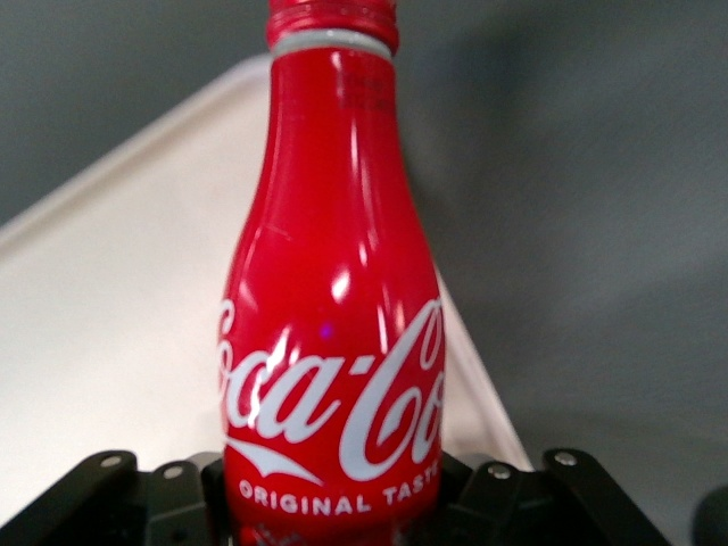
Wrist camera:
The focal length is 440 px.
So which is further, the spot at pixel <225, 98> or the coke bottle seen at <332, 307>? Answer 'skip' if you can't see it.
the spot at pixel <225, 98>
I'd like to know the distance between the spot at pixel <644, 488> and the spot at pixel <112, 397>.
0.239 m
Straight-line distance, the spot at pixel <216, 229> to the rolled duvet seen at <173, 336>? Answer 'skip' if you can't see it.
skip
